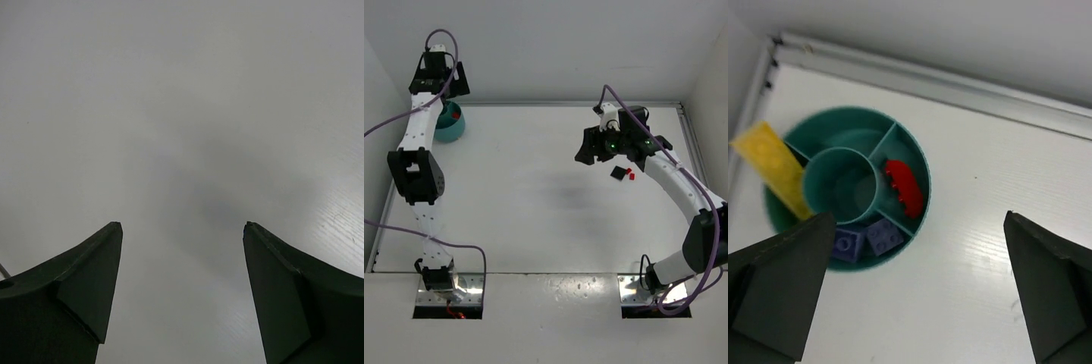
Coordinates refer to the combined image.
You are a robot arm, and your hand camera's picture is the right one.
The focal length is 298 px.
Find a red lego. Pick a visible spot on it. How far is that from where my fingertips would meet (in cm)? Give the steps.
Where the fingertips would meet: pixel (918, 219), depth ~ 14.9 cm
Red lego: pixel (903, 184), depth ~ 31.3 cm
Forward = object depth - fingertip depth = 31.3 - 14.9 = 16.4 cm
Right of the fingertips ~ -2.4 cm
Down from the fingertips ~ -1.6 cm
Distance = sqrt(forward**2 + right**2 + down**2) = sqrt(16.4**2 + (-2.4)**2 + (-1.6)**2) = 16.7 cm
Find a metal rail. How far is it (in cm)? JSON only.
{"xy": [989, 95], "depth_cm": 38.8}
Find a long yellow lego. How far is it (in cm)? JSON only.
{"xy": [771, 167], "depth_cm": 24.9}
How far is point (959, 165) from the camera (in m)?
0.36
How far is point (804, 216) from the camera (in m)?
0.28
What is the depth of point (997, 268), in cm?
35.2
